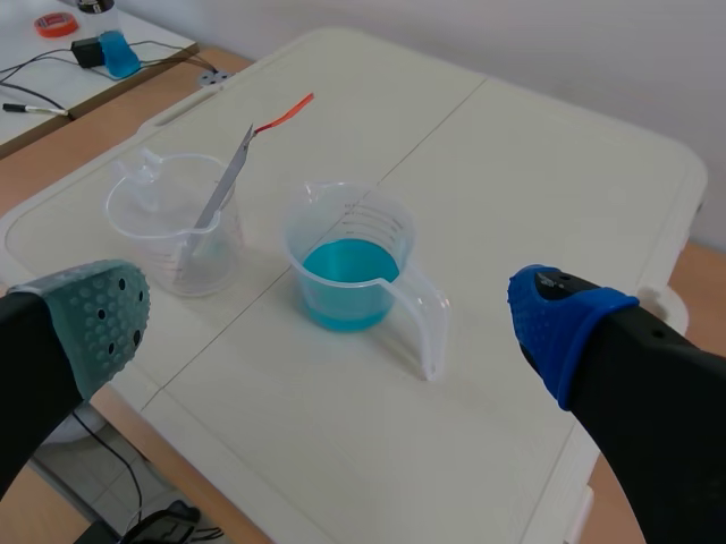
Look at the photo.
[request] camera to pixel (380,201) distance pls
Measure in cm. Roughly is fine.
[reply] 34 cm or so.
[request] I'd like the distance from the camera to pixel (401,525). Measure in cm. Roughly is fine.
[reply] About 28 cm.
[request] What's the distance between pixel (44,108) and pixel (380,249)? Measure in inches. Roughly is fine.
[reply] Straight line: 35 in.
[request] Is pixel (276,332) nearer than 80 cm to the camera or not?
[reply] Yes
